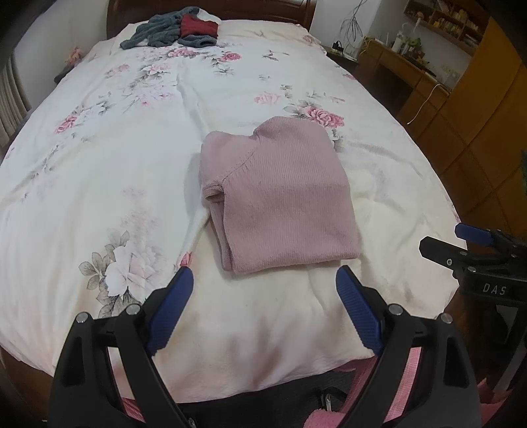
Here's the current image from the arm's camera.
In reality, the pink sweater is 0.230 meters wide.
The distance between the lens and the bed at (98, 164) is 0.328 meters.
